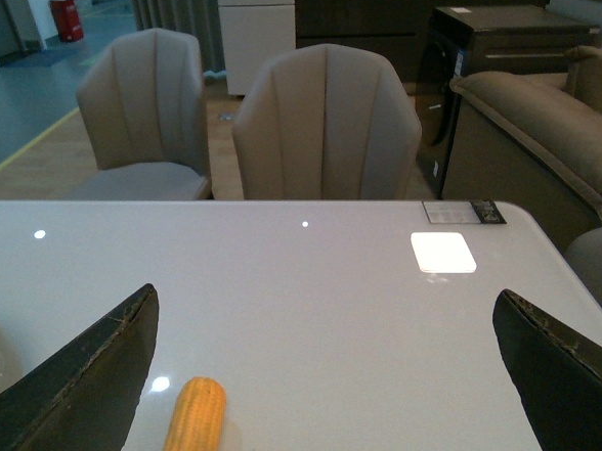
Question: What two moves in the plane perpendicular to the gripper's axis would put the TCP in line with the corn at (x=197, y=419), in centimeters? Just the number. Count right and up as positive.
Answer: (-9.8, -29.2)

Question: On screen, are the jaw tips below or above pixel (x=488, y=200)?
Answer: below

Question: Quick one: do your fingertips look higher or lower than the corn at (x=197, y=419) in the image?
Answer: higher

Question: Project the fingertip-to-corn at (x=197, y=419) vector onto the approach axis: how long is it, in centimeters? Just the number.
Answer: 15.5

